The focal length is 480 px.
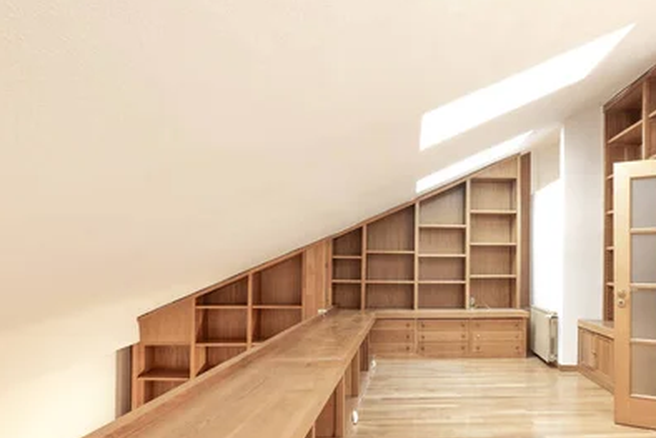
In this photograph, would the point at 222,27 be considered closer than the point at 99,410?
Yes

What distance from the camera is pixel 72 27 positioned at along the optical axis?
65 cm

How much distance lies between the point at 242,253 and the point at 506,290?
13.0 ft

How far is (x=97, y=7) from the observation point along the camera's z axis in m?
0.65

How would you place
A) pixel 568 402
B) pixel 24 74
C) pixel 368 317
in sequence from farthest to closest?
pixel 368 317, pixel 568 402, pixel 24 74

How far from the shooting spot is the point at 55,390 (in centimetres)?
354

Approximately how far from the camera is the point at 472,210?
232 inches

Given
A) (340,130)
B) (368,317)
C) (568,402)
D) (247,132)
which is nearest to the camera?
(247,132)

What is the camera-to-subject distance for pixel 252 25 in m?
0.89

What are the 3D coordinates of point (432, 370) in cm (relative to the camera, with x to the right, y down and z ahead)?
(111, 161, 489)

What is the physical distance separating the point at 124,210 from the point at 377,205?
3.61 m

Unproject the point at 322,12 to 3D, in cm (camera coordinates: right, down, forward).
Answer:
(-1, -40, 99)

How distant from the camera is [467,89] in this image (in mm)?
2171

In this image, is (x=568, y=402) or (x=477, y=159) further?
(x=477, y=159)

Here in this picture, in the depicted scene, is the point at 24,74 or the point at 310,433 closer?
the point at 24,74

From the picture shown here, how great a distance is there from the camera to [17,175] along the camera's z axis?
89 cm

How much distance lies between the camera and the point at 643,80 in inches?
152

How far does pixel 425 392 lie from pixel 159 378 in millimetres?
2586

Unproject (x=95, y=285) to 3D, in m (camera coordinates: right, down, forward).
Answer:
(-0.89, 0.26, 1.91)

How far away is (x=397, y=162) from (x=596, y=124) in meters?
3.05

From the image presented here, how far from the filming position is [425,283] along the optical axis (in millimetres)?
5979

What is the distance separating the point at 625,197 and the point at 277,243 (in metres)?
2.59

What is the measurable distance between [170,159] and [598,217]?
15.6ft
